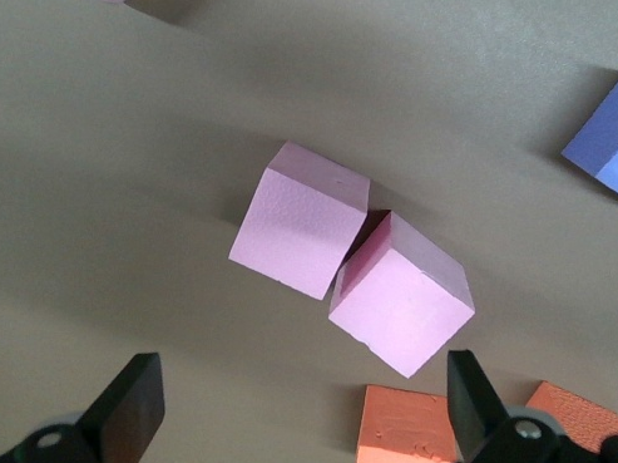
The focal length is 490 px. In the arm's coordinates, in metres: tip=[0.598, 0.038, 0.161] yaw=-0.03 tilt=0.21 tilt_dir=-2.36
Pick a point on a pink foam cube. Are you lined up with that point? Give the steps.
Pink foam cube: at (307, 210)
Spot straight below the gripper: (343, 241)
Error right in the image ≈ -0.020 m
Error up in the image ≈ 0.017 m
Image right, in the arm's axes = (cos(yaw), sin(yaw)) = (cos(-0.03), sin(-0.03)) = (1.000, -0.030)
Image up, in the arm's axes = (-sin(yaw), cos(yaw)) = (0.030, 1.000)
Move = error right × image right + error up × image up = -0.020 × (1.000, -0.030) + 0.017 × (0.030, 1.000) = (-0.019, 0.018) m
New position = tip + move = (0.598, 0.038) + (-0.019, 0.018) = (0.579, 0.056) m
Length of the move = √((-0.019)² + 0.018²) = 0.026 m
Lined up (within 0.02 m)? 0.026 ≥ 0.02, so no
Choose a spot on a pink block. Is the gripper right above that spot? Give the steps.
Pink block: at (403, 301)
Spot straight below the gripper: (343, 241)
Error right in the image ≈ 0.032 m
Error up in the image ≈ -0.036 m
Image right, in the arm's axes = (cos(yaw), sin(yaw)) = (cos(-0.03), sin(-0.03)) = (1.000, -0.030)
Image up, in the arm's axes = (-sin(yaw), cos(yaw)) = (0.030, 1.000)
Move = error right × image right + error up × image up = 0.032 × (1.000, -0.030) + (-0.036) × (0.030, 1.000) = (0.031, -0.037) m
New position = tip + move = (0.598, 0.038) + (0.031, -0.037) = (0.629, 0.001) m
Length of the move = √(0.031² + (-0.037)²) = 0.048 m
Lined up (within 0.02 m)? 0.048 ≥ 0.02, so no
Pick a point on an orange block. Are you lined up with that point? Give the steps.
Orange block: at (587, 420)
Spot straight below the gripper: (343, 241)
Error right in the image ≈ 0.155 m
Error up in the image ≈ -0.136 m
Image right, in the arm's axes = (cos(yaw), sin(yaw)) = (cos(-0.03), sin(-0.03)) = (1.000, -0.030)
Image up, in the arm's axes = (-sin(yaw), cos(yaw)) = (0.030, 1.000)
Move = error right × image right + error up × image up = 0.155 × (1.000, -0.030) + (-0.136) × (0.030, 1.000) = (0.151, -0.141) m
New position = tip + move = (0.598, 0.038) + (0.151, -0.141) = (0.749, -0.103) m
Length of the move = √(0.151² + (-0.141)²) = 0.207 m
Lined up (within 0.02 m)? 0.207 ≥ 0.02, so no
